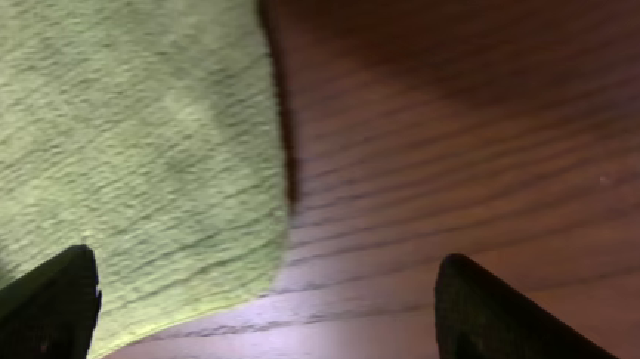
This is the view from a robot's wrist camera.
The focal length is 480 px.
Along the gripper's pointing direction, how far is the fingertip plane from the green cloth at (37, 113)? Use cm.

around 6.6 centimeters

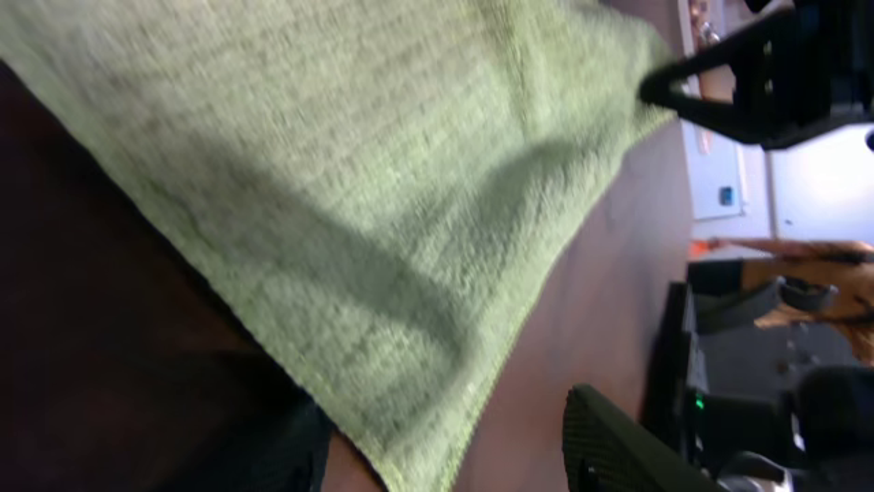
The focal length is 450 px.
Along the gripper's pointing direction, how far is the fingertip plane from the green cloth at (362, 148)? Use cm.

around 4.2 centimeters

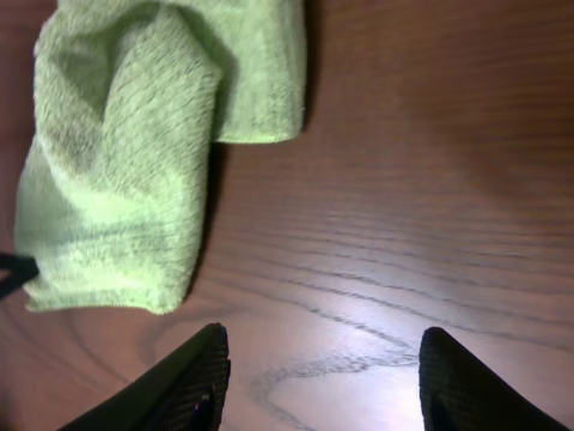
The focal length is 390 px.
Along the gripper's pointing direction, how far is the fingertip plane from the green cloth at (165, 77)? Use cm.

around 12.6 centimeters

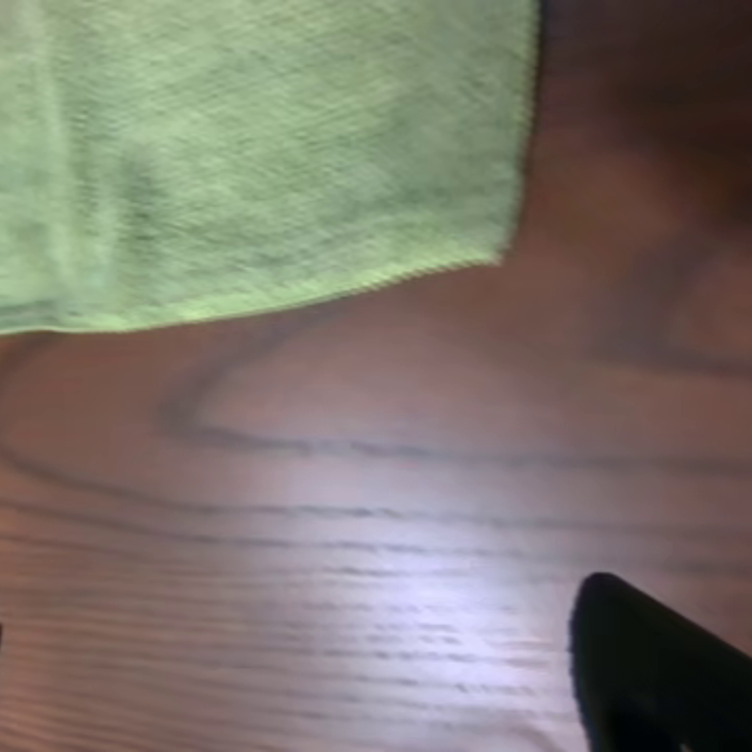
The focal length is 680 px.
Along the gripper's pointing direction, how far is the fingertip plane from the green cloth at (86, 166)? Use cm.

around 15.5 centimeters

